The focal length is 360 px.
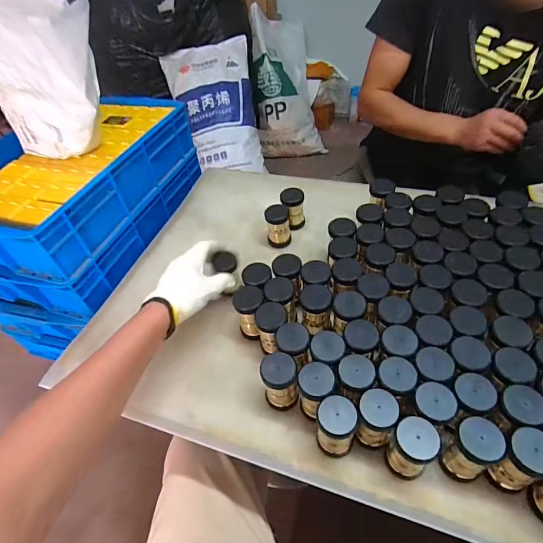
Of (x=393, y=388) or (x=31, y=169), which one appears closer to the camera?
(x=393, y=388)

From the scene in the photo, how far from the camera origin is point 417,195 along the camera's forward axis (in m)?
0.623

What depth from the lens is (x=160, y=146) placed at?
0.755 m

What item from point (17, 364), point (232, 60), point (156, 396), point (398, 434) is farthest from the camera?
point (232, 60)

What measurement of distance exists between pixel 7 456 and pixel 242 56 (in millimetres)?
2110

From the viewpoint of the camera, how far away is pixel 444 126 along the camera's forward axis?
791 millimetres

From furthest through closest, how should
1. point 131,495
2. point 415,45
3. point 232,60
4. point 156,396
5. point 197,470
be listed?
point 232,60
point 131,495
point 415,45
point 197,470
point 156,396

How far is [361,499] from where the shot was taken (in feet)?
1.356

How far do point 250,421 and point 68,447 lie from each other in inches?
8.93

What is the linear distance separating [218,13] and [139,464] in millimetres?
2152

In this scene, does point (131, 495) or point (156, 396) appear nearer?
point (156, 396)

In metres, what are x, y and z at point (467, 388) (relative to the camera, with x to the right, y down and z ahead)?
(0.220, 0.131, 0.398)

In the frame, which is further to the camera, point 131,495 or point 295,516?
point 131,495

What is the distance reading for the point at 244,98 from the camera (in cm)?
195.6

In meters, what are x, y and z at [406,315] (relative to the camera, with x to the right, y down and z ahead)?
(0.176, 0.058, 0.465)

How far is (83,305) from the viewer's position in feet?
2.145

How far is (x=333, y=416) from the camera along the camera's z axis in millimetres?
390

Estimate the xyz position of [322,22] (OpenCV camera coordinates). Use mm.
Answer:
(308, -1509, 2150)

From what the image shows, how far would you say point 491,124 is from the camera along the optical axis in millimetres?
700

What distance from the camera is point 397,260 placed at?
52.8cm

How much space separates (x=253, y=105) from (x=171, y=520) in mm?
2045

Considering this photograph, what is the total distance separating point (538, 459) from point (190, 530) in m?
0.469

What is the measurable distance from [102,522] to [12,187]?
1061 mm
